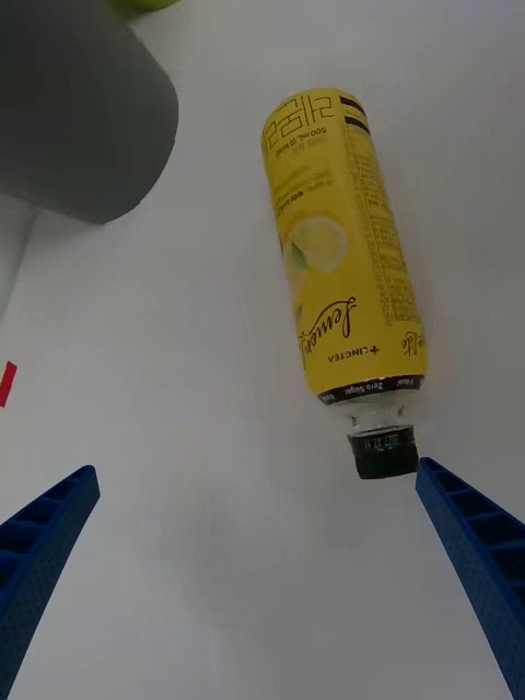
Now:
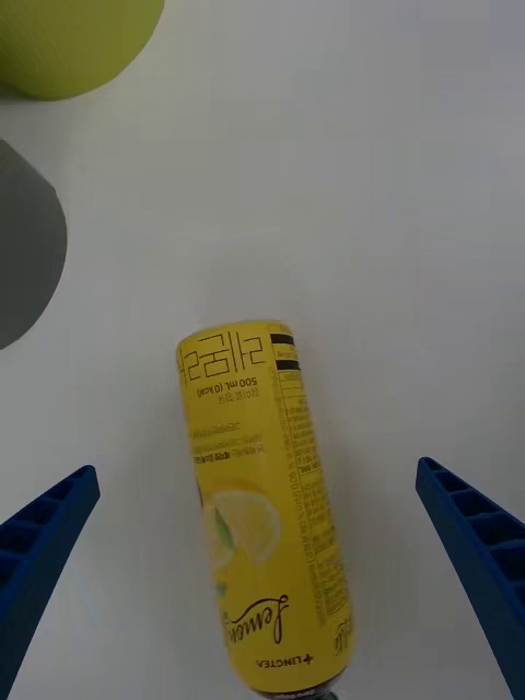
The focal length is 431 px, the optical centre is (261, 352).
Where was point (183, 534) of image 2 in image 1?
[274, 325]
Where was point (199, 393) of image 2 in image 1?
[277, 152]
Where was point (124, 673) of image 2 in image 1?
[226, 448]
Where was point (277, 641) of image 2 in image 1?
[345, 336]
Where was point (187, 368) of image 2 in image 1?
[268, 139]
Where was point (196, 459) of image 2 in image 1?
[277, 213]
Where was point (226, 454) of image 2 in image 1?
[300, 193]
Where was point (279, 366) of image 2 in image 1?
[348, 121]
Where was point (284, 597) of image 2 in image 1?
[352, 299]
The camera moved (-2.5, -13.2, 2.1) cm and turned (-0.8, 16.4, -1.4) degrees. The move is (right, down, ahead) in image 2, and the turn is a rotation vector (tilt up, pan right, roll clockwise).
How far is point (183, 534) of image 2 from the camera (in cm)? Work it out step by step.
Match in image 1: (274, 325)
Lens distortion: small
With the camera's turn undone = (274, 325) rotated by (0.8, -16.4, 1.4) degrees = (149, 317)
Shift in y = 317 - 534 = -217 px
Pixels from centre = 317 - 352 = -35 px
Depth = (focal length · move down - pixels from centre · move ahead) / shift = (431 · (-13.2) - (-35) · 2.1) / (-217) = (-5689.2 - (-73.5)) / (-217) = -5615.7 / (-217) = 25.9 cm
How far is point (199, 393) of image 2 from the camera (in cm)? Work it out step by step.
Match in image 1: (277, 152)
Lens distortion: small
With the camera's turn undone = (277, 152) rotated by (0.8, -16.4, 1.4) degrees = (156, 137)
Shift in y = 137 - 393 = -256 px
Pixels from centre = 137 - 352 = -215 px
Depth = (focal length · move down - pixels from centre · move ahead) / shift = (431 · (-13.2) - (-215) · 2.1) / (-256) = (-5689.2 - (-451.5)) / (-256) = -5237.7 / (-256) = 20.5 cm
